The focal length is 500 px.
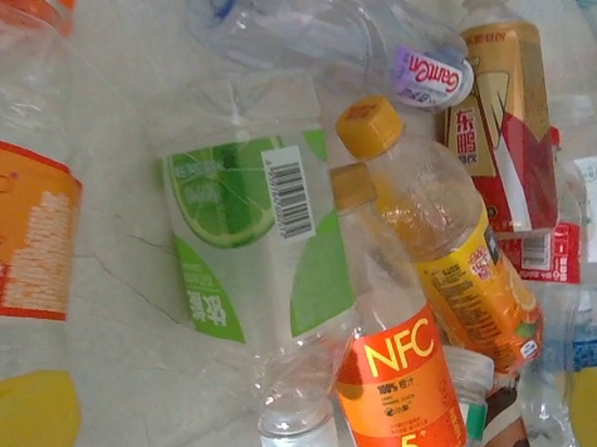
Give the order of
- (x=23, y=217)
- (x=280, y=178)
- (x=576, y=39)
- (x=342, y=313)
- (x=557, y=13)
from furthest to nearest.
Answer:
(x=576, y=39)
(x=557, y=13)
(x=342, y=313)
(x=280, y=178)
(x=23, y=217)

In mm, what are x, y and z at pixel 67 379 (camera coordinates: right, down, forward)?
(-42, 29, 93)

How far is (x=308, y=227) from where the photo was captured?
182 millimetres

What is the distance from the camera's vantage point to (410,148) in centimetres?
25.4

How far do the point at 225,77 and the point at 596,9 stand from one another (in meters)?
0.606

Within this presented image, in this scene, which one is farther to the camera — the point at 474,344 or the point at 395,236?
the point at 474,344

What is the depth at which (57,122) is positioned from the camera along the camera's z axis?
137 millimetres

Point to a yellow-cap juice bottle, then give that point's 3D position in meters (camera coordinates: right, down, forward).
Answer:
(459, 245), at (0.086, 0.012, 0.259)

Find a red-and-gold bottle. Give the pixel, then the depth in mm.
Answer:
(509, 107), 305 mm

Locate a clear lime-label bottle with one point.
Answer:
(251, 239)

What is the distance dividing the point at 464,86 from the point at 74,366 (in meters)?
0.250

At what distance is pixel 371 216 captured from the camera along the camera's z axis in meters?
0.234

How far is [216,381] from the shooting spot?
0.731ft

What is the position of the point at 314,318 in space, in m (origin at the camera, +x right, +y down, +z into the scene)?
(0.006, 0.035, 0.183)

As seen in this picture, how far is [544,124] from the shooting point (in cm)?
31.8

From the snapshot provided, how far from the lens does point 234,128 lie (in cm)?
16.6

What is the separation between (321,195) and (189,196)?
49 mm

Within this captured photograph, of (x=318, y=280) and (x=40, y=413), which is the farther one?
(x=318, y=280)

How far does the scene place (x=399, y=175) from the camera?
24.6 cm

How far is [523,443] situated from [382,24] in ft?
0.912

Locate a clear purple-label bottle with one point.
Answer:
(327, 24)
